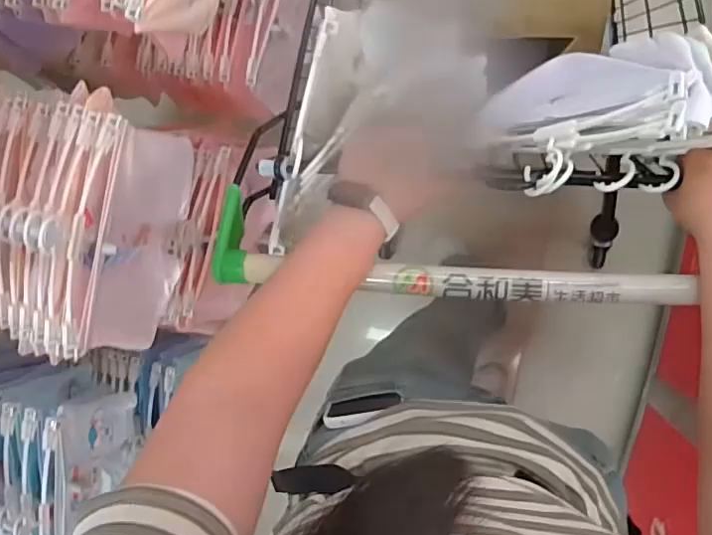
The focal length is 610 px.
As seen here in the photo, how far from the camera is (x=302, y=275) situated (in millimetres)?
455

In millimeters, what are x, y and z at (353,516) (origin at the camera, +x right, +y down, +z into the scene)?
(-3, 108, 251)

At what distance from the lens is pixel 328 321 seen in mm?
461

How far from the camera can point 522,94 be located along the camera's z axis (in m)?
0.66

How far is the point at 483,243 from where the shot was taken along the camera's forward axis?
1.74 meters

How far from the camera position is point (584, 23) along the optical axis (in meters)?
0.95

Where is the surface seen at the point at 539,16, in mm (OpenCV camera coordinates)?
(313, -427, 957)

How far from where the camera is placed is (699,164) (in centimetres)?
49.2

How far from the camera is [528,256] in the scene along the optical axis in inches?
66.66

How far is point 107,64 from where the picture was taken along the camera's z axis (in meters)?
0.99

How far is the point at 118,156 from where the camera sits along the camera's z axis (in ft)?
2.04
